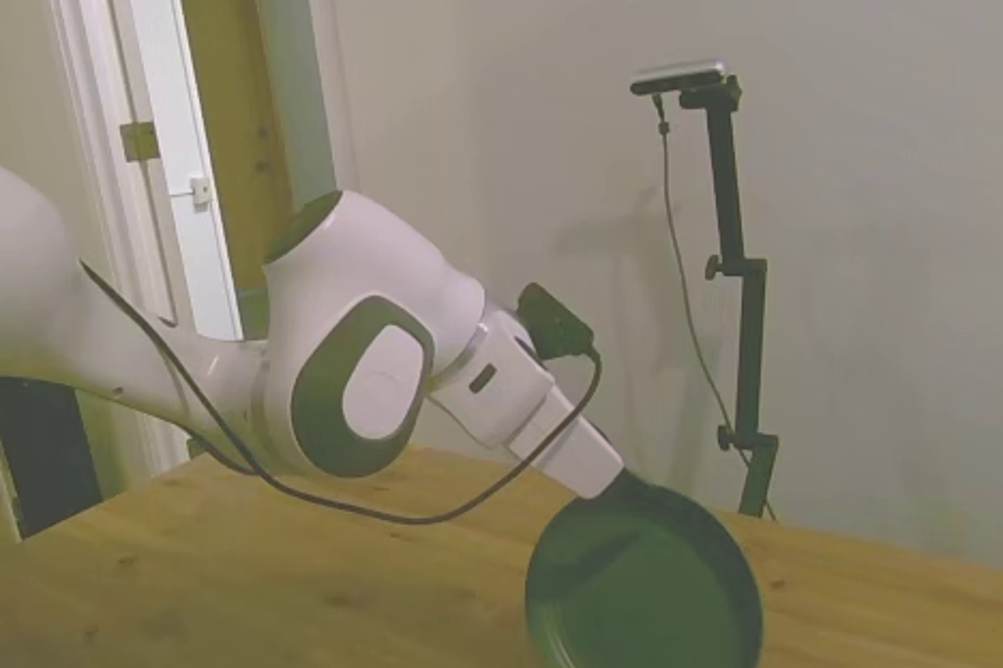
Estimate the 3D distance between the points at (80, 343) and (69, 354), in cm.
1.1
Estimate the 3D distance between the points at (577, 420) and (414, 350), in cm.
11.5
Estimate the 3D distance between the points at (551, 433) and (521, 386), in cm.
3.7
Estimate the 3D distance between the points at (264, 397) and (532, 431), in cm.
17.0
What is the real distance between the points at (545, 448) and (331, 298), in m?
0.167
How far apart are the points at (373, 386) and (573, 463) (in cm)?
14.5
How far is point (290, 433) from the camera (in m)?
0.488
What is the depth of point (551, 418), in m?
0.538
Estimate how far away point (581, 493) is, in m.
0.554
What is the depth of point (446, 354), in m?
0.554
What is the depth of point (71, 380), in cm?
51.4
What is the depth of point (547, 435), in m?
0.538
